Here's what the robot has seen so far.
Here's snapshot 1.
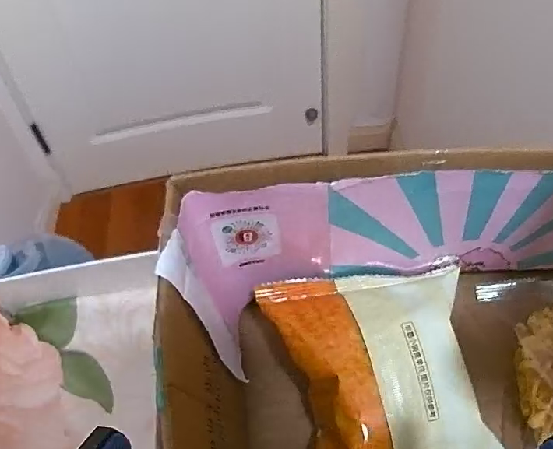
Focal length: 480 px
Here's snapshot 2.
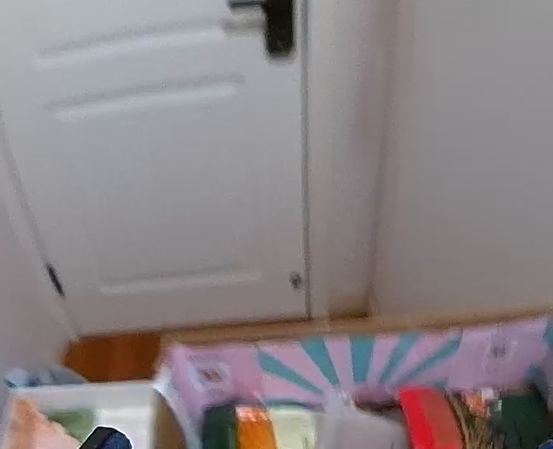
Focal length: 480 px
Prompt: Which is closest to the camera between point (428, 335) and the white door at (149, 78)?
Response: point (428, 335)

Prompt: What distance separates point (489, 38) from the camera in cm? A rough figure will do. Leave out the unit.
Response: 56

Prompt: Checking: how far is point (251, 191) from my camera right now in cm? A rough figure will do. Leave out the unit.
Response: 122

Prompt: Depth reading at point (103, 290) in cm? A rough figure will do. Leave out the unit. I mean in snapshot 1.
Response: 28

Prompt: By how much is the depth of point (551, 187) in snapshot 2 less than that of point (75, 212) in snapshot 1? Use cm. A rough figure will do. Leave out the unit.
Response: 87

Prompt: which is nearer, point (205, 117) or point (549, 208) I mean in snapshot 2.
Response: point (549, 208)

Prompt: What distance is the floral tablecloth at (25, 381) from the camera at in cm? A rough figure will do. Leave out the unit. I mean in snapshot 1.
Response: 26

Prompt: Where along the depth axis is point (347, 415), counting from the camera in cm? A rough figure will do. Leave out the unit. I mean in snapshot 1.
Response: 18

